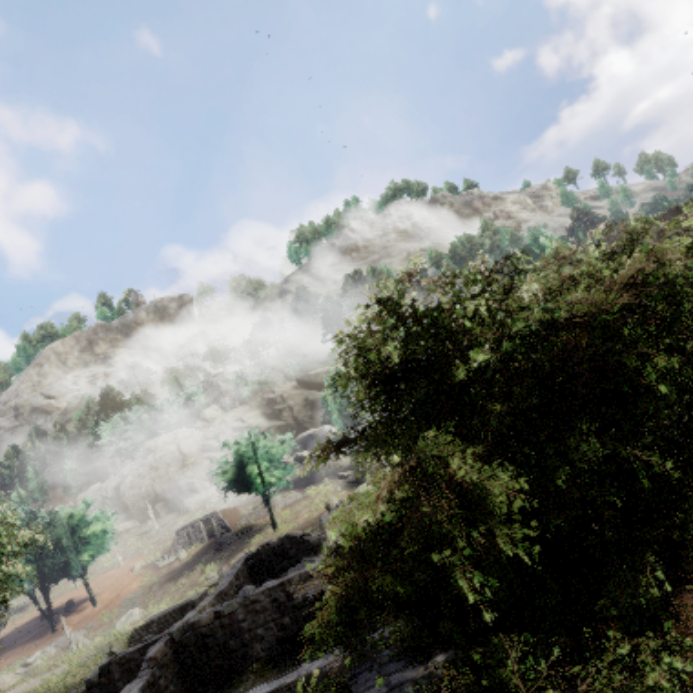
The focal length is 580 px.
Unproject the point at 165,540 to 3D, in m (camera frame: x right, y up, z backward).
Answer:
(-21.21, -22.69, -71.92)

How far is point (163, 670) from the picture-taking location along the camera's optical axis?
67.5 feet

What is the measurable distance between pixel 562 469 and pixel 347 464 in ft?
196

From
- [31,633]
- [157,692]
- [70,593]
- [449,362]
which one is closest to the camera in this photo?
[449,362]

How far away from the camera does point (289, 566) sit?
32.1 meters

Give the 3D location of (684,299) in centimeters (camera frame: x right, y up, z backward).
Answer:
(417, 58, -694)

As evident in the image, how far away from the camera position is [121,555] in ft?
251

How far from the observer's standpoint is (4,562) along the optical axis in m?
29.2

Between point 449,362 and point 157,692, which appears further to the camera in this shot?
point 157,692

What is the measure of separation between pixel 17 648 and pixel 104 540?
10.9 meters

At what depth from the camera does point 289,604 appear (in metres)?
22.3

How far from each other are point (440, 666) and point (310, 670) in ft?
22.6

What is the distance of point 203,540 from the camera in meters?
59.6

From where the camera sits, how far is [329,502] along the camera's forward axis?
4956cm

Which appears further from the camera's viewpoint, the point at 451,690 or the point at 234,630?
the point at 234,630

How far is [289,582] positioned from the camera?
73.2 feet

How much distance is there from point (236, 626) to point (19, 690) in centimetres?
2011

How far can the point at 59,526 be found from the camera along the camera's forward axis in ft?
180

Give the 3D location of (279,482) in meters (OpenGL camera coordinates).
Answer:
(-5.73, -11.84, -52.93)

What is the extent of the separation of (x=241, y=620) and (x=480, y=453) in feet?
61.8

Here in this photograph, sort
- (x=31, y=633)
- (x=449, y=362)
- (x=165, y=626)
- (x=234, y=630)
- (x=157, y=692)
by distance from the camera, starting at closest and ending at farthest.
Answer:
1. (x=449, y=362)
2. (x=157, y=692)
3. (x=234, y=630)
4. (x=165, y=626)
5. (x=31, y=633)

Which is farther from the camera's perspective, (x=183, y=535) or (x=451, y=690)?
(x=183, y=535)

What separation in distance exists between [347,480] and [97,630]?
2417 centimetres
